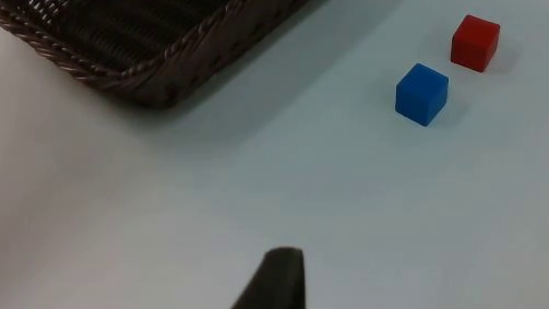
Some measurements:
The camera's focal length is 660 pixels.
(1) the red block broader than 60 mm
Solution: no
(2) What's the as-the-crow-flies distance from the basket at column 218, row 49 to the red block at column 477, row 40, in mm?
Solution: 199 mm
